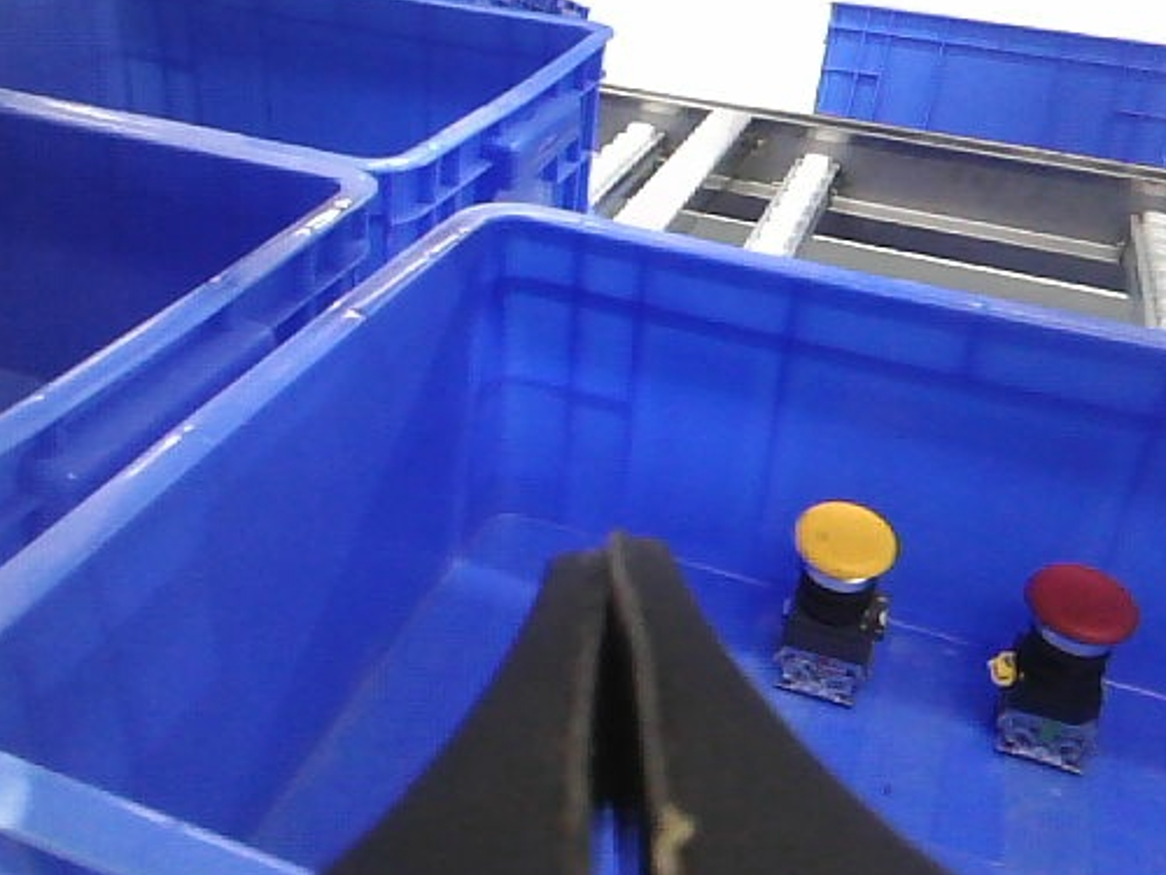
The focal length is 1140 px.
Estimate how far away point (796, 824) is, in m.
0.07
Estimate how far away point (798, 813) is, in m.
0.07
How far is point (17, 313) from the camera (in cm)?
58.8
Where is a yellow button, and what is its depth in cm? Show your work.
Pixel: (845, 542)
Endpoints: (796, 541), (896, 541)
Size in the image = 896 − 796 = 100 px
True size ≈ 3.7 cm
Depth = focal length × true size ÷ size in the image = 1140 × 3.7 ÷ 100 = 42.2 cm
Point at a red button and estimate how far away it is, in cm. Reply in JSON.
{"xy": [1078, 600], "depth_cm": 40.7}
